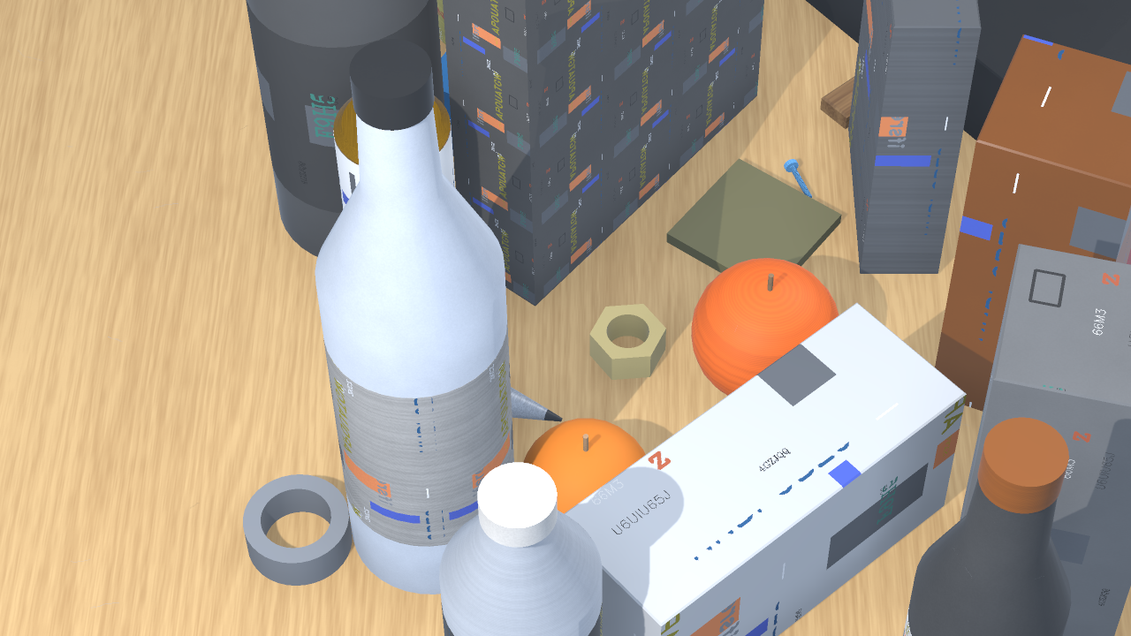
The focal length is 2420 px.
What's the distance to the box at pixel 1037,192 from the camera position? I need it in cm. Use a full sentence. The distance between the lens and the box at pixel 1037,192 is 102.4cm.
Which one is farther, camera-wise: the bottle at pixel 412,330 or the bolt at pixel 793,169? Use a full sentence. As for the bottle at pixel 412,330 and the bolt at pixel 793,169, the farther away is the bolt.
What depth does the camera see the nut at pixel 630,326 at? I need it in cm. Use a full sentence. In camera coordinates, the nut at pixel 630,326 has a depth of 117.6cm.
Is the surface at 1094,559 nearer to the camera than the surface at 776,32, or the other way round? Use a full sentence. Comparing the surface at 776,32 and the surface at 1094,559, the smaller distance from the camera belongs to the surface at 1094,559.
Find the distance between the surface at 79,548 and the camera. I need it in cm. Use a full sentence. The depth of the surface at 79,548 is 111.0cm.
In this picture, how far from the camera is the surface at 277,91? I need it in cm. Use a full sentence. The image puts the surface at 277,91 at a depth of 113.0cm.
